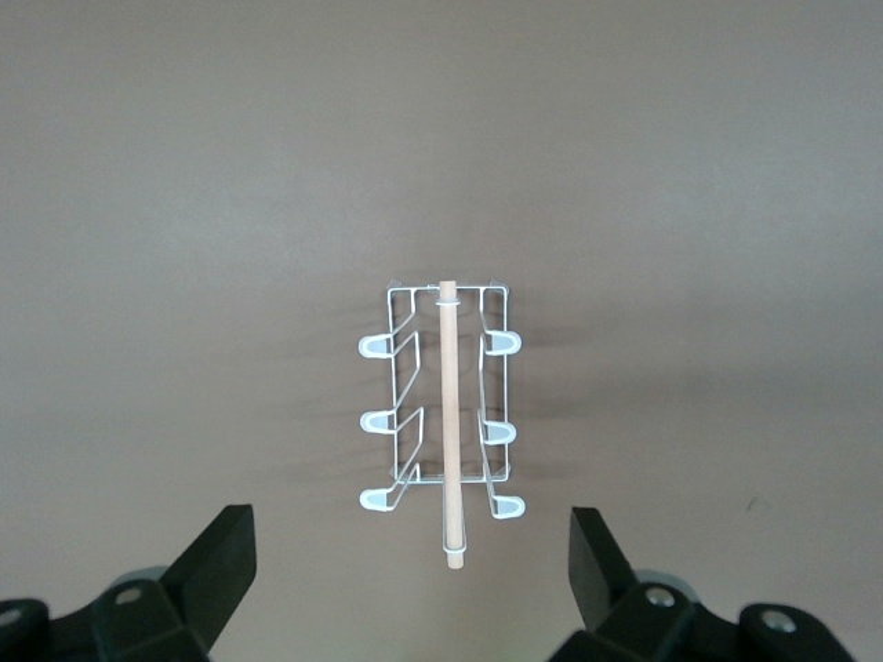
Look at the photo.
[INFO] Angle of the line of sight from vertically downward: 8°
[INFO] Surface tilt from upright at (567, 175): 90°
